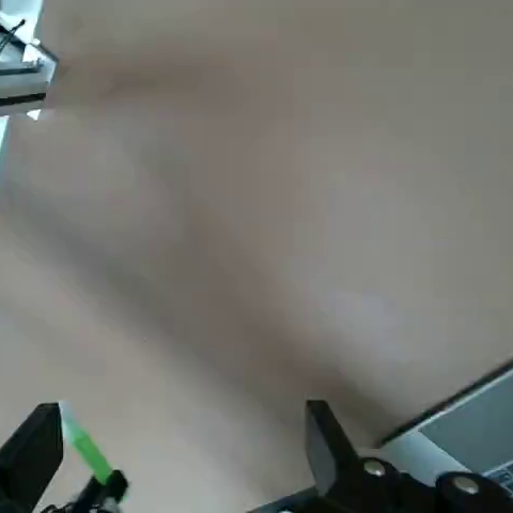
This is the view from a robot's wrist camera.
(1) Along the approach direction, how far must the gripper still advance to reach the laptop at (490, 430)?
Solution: Still 27.0 centimetres.
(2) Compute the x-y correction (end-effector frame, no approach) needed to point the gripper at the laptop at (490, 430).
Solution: About 30.9 centimetres to the right and 16.3 centimetres down.
